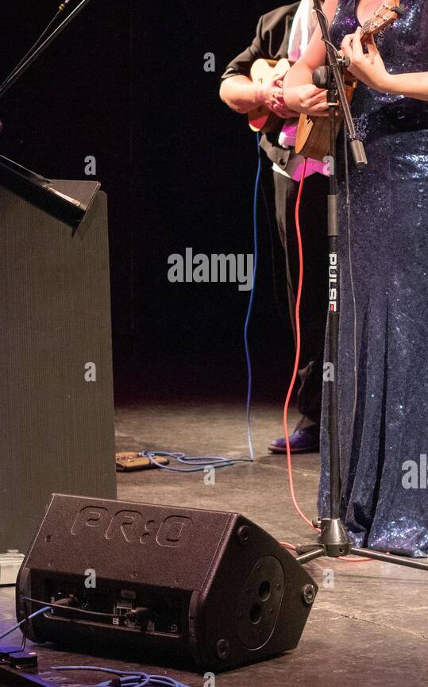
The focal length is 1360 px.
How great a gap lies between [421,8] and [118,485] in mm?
1968

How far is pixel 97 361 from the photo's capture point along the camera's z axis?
3900mm

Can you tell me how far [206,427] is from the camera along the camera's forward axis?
6.06m

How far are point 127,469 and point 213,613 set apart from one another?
7.48 ft

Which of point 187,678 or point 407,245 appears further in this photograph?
point 407,245

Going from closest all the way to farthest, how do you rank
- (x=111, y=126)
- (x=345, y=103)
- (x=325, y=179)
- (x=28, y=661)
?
(x=28, y=661), (x=345, y=103), (x=325, y=179), (x=111, y=126)

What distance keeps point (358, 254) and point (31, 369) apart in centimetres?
101

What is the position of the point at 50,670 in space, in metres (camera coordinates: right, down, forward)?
(-0.34, 0.69, 2.88)

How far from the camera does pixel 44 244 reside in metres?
3.79

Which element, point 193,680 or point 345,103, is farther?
point 345,103

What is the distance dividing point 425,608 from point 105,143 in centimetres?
570

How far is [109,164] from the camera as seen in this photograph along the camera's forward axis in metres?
8.62

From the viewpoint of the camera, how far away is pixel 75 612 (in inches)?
119

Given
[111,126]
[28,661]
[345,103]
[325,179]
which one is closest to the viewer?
[28,661]

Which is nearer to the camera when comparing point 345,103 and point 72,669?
point 72,669

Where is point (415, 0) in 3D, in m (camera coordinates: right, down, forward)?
(0.57, -0.97, 3.82)

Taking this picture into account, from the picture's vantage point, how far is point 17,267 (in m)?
3.74

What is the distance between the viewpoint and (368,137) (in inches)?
155

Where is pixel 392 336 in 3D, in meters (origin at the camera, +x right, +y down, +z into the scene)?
(0.51, -0.02, 3.93)

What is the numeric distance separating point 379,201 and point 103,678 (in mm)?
1713

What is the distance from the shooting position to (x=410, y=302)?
12.8 ft

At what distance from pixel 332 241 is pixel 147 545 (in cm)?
107

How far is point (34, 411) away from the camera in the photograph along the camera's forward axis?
3.77 meters
